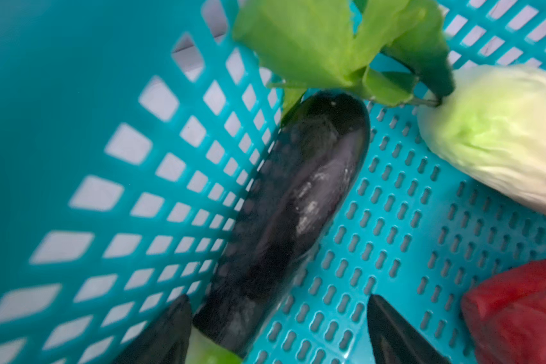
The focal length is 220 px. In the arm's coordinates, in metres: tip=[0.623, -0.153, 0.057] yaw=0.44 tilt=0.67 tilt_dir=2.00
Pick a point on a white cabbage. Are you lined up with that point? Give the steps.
White cabbage: pixel (512, 145)
Where the gripper would land, going straight down: (280, 308)
Offset right in the picture ≈ 0.099 m
Offset up in the picture ≈ 0.064 m
Picture right, in the arm's axes = (cos(yaw), sin(yaw)) = (cos(0.44), sin(0.44)) = (0.905, 0.426)
Picture up, in the arm's axes = (-sin(yaw), cos(yaw)) = (-0.426, 0.905)
Move = offset right · picture right + offset up · picture up = 0.099 · (0.905, 0.426) + 0.064 · (-0.426, 0.905) = (0.062, 0.100) m
New position = tip + move = (0.623, -0.153) + (0.062, 0.100) = (0.685, -0.053) m
Distance to move = √(0.062² + 0.100²) = 0.118 m
Lined up (within 0.02 m)? 0.118 ≥ 0.02, so no
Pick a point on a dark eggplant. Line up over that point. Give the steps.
Dark eggplant: pixel (296, 201)
Where the gripper would land, going straight down: (280, 308)
Offset right in the picture ≈ 0.007 m
Offset up in the picture ≈ 0.042 m
Picture right, in the arm's axes = (cos(yaw), sin(yaw)) = (cos(0.44), sin(0.44)) = (0.905, 0.426)
Picture up, in the arm's axes = (-sin(yaw), cos(yaw)) = (-0.426, 0.905)
Move = offset right · picture right + offset up · picture up = 0.007 · (0.905, 0.426) + 0.042 · (-0.426, 0.905) = (-0.012, 0.041) m
New position = tip + move = (0.623, -0.153) + (-0.012, 0.041) = (0.611, -0.112) m
Distance to move = √((-0.012)² + 0.041²) = 0.043 m
Already lined up (within 0.02 m)? 0.043 ≥ 0.02, so no
